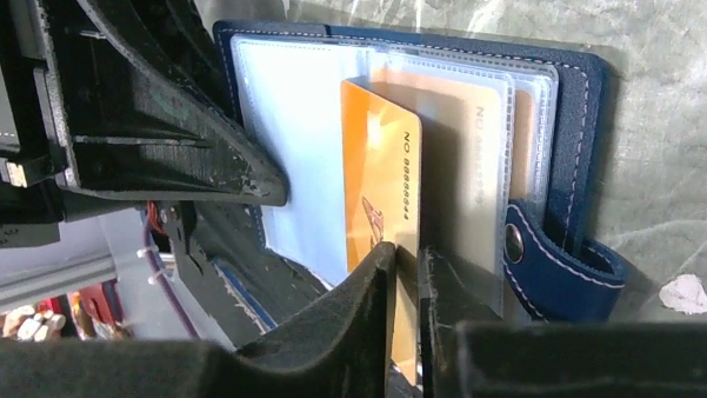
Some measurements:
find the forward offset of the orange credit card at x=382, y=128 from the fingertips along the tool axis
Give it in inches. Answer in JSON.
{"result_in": 1.0}
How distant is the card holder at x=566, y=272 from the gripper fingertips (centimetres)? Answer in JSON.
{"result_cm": 5.1}
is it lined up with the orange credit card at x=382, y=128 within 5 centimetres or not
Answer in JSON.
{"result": true}
